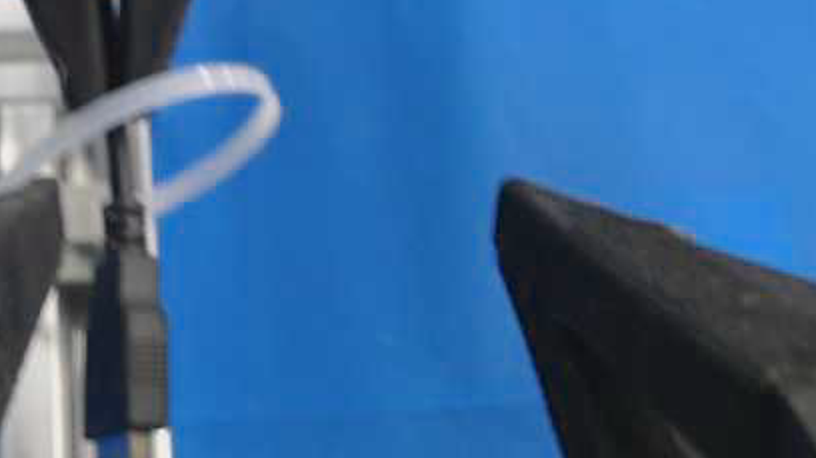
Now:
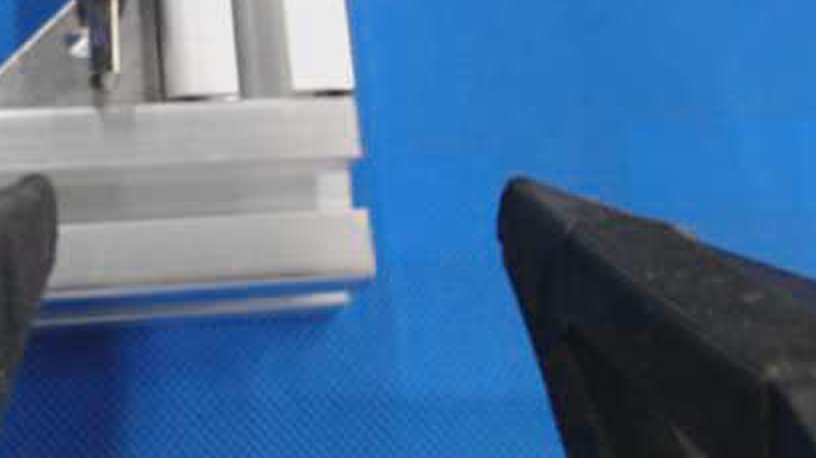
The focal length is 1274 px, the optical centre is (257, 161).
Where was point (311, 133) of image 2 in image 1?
out of view
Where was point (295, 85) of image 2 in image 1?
out of view
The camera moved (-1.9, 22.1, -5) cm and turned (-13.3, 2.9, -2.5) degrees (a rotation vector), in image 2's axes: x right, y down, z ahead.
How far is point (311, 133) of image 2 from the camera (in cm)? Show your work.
In image 1: out of view, so can't triangulate
Depth ~ 17.4 cm
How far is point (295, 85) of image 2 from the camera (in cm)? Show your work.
In image 1: out of view, so can't triangulate
Depth ~ 17.7 cm
